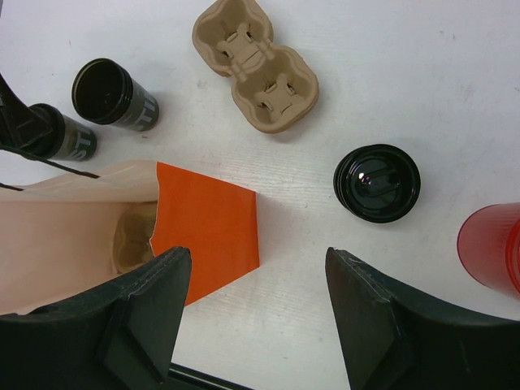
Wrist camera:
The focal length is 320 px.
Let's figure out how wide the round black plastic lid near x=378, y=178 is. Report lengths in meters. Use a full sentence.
The width across the round black plastic lid near x=378, y=178 works out to 0.094 m.
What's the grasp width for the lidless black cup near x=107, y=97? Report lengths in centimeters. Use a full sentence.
The lidless black cup near x=107, y=97 has a width of 7.9 cm.
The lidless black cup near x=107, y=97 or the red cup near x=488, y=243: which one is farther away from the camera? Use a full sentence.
Given the lidless black cup near x=107, y=97 and the red cup near x=488, y=243, the farther one from the lens is the lidless black cup.
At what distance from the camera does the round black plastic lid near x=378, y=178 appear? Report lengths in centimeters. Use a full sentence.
The estimated depth of the round black plastic lid near x=378, y=178 from the camera is 37.8 cm.
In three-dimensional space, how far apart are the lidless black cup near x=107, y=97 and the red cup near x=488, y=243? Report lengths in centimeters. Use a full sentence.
The actual distance between the lidless black cup near x=107, y=97 and the red cup near x=488, y=243 is close to 49.5 cm.
